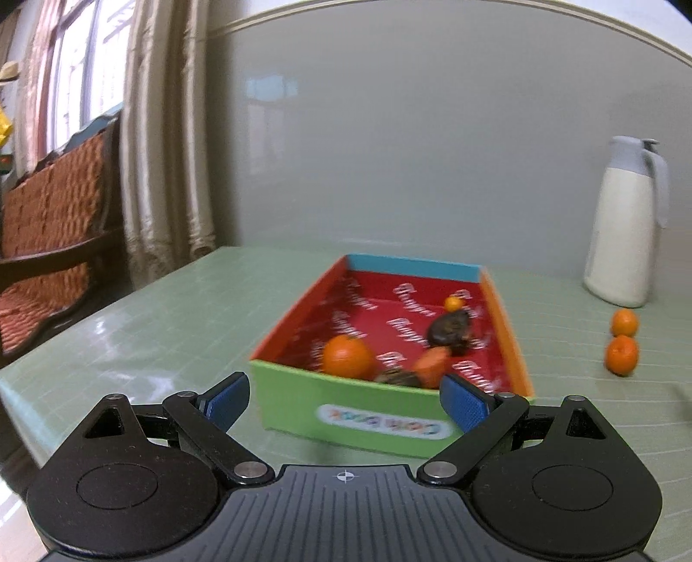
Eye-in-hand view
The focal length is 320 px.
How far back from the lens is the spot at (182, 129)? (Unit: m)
0.563 metres
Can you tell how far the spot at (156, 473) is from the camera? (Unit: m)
0.052 metres
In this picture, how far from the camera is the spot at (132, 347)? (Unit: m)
0.281 metres
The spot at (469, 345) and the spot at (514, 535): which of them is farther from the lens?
the spot at (469, 345)
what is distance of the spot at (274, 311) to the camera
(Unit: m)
0.369 metres
